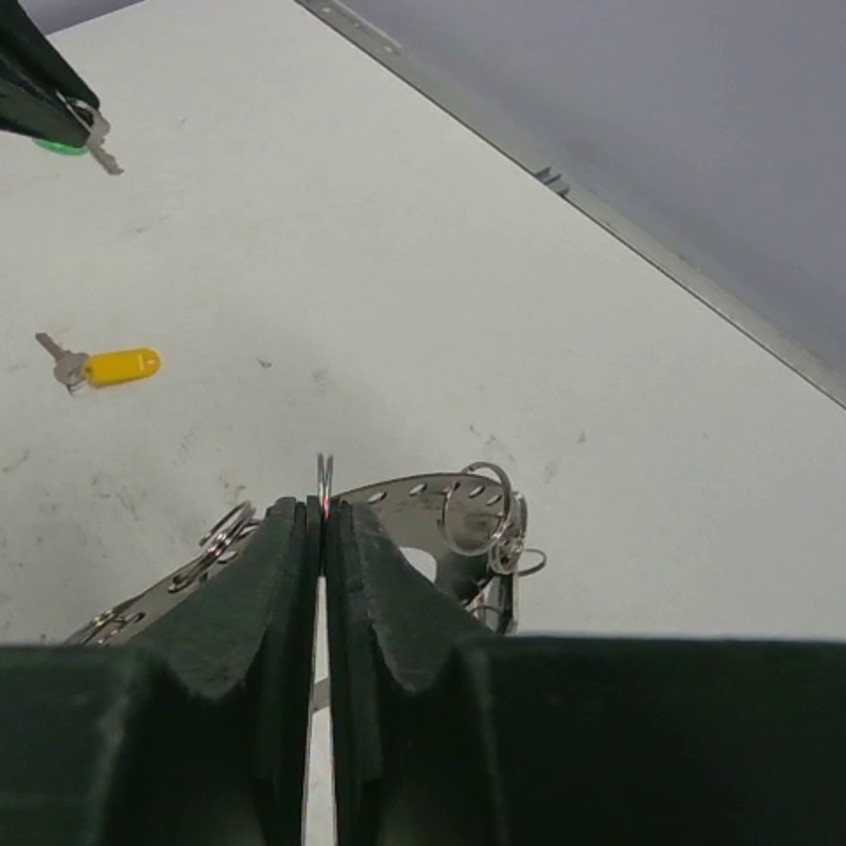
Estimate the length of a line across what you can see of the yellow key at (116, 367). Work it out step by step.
Physical size ≈ 4.9 cm
Opposite edges: (83, 373), (160, 360)
Size in the image = √((160 − 83)² + (373 − 360)²) = 78 px
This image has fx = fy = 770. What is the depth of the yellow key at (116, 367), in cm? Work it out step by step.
Depth = focal length × physical size / size in the image = 770 × 4.9 / 78 = 48.4 cm
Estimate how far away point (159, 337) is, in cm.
51.3
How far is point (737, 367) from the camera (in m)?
0.510
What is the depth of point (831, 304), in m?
0.514
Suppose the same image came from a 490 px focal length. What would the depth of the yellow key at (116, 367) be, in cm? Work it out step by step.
Depth = focal length × physical size / size in the image = 490 × 4.9 / 78 = 30.8 cm
